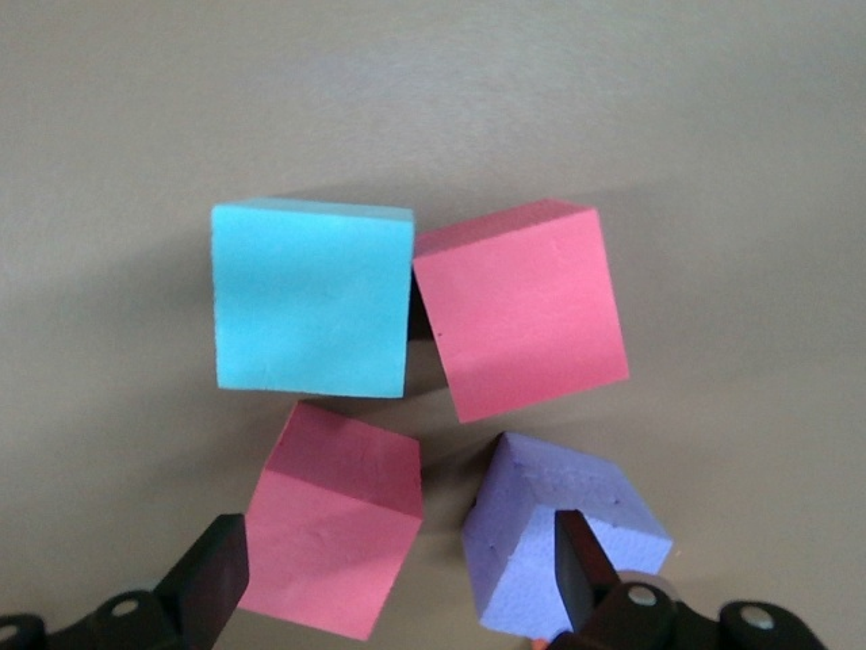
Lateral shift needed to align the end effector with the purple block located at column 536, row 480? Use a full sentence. Measured sideways from the fingers, the position of the purple block located at column 536, row 480 is 5.0 centimetres to the right.
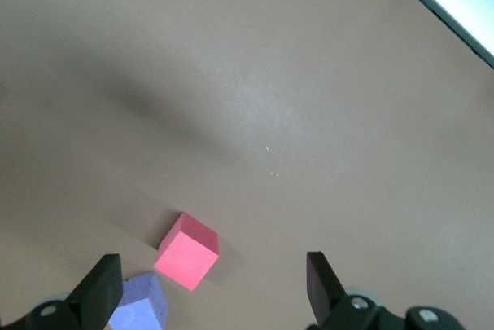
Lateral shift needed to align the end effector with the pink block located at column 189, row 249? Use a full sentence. Measured sideways from the fingers, the position of the pink block located at column 189, row 249 is 4.4 centimetres to the left.
